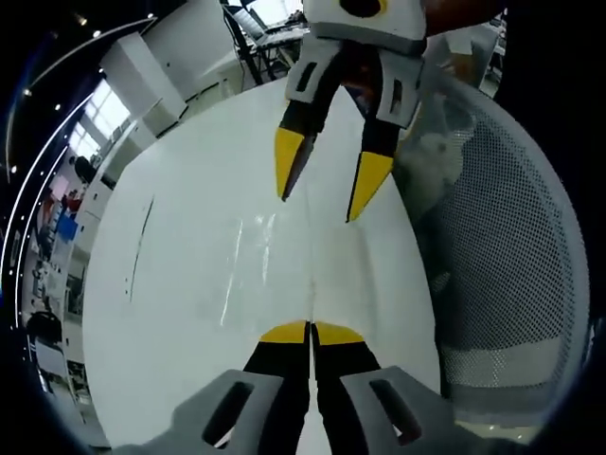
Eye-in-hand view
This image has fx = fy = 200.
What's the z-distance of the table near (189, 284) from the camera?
~28.6 centimetres
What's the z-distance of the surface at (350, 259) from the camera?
~24.1 centimetres
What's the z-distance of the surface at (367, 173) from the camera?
~13.1 centimetres
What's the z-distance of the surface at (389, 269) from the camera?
~22.2 centimetres
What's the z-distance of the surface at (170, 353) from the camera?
~23.7 centimetres
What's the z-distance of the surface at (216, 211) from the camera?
~33.9 centimetres
